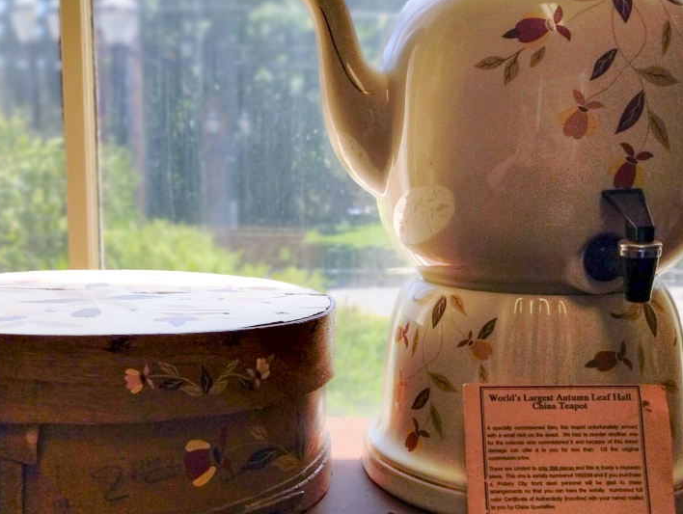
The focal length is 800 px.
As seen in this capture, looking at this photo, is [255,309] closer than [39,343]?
No

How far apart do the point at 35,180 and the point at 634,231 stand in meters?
0.76

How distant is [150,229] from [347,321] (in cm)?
28

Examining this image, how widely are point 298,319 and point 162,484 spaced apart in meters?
0.15

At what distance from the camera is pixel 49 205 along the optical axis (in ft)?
3.30

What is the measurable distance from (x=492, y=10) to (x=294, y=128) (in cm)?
47

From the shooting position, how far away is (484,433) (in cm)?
57

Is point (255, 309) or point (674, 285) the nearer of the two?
point (255, 309)

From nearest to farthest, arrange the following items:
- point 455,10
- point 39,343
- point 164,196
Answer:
point 39,343
point 455,10
point 164,196

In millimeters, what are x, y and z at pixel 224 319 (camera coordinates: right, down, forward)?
(-82, 44, 548)

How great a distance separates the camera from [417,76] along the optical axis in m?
0.57

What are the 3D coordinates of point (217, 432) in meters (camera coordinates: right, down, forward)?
(-0.08, 0.12, 0.53)

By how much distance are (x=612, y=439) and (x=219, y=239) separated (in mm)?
579

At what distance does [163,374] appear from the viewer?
50 cm

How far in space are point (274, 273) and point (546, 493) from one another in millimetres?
540

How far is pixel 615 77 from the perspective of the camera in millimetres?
541

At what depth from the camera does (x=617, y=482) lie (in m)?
0.57

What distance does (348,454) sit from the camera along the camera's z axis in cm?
75

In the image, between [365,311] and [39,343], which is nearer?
[39,343]

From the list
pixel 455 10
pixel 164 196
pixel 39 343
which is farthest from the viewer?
pixel 164 196

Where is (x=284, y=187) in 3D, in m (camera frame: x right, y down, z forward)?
(-0.07, -0.09, 1.01)

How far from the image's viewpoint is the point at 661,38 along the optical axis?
1.82 ft

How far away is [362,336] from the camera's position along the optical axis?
102cm
